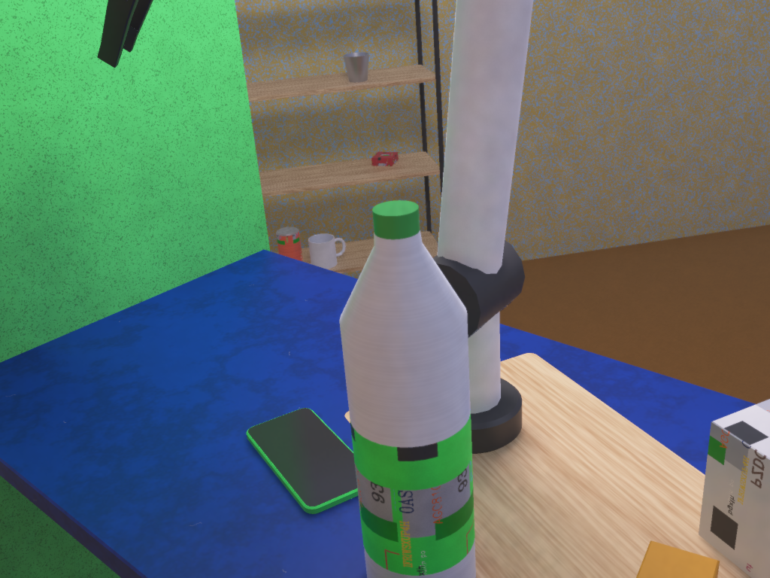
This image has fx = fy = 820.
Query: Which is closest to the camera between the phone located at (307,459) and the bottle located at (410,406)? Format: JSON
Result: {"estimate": "bottle"}
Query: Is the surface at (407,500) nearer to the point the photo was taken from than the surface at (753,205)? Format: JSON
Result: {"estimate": true}
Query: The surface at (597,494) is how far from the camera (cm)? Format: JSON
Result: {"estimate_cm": 73.2}
